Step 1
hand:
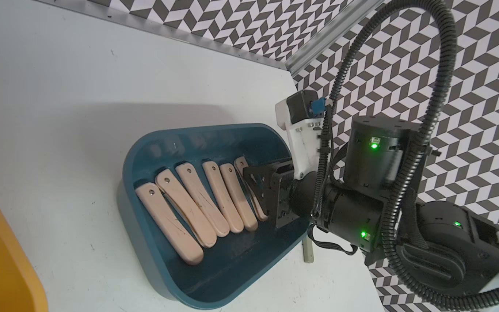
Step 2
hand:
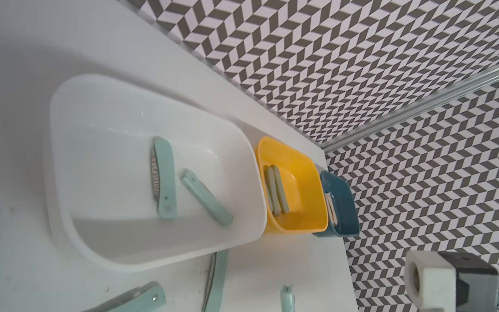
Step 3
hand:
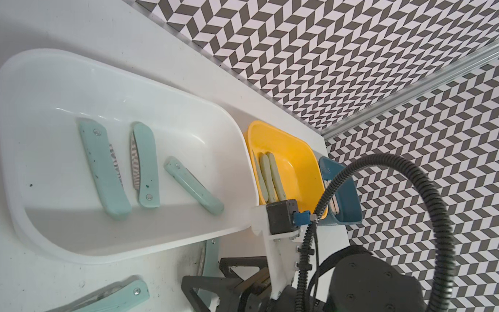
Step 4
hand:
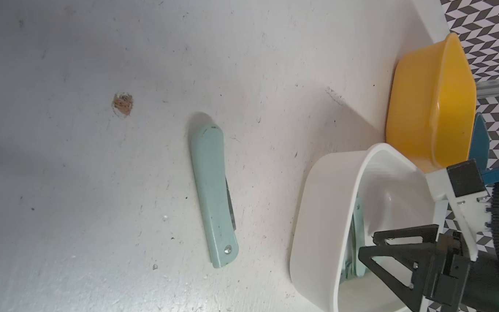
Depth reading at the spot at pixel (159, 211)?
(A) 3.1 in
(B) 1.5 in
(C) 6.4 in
(C)
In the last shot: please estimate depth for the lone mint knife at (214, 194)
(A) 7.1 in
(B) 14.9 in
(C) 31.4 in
(A)
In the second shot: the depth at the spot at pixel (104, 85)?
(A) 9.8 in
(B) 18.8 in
(A)
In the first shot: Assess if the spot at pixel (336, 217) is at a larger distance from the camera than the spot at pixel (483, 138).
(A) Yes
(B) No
(B)
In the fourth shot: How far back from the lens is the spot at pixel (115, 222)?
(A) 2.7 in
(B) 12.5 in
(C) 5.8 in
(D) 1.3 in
(C)
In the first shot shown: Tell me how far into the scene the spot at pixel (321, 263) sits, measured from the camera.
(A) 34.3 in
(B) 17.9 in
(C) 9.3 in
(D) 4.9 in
(B)
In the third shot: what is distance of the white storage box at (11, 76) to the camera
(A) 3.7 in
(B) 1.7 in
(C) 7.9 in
(C)
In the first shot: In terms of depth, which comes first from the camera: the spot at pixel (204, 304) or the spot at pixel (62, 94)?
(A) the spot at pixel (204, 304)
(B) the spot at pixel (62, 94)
(A)
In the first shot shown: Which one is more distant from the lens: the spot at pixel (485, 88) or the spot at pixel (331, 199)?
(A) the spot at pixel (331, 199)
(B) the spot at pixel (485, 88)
(B)
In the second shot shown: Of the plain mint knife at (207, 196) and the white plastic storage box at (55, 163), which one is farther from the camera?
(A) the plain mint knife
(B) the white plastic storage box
(A)
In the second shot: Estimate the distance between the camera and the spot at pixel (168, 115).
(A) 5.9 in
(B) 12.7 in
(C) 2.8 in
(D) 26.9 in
(B)
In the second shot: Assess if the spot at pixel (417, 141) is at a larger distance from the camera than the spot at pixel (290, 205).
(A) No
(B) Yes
(B)
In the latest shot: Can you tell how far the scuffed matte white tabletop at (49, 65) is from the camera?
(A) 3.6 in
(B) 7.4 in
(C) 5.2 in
(C)
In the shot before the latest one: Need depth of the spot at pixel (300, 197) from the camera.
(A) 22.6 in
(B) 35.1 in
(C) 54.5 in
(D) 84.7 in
(A)
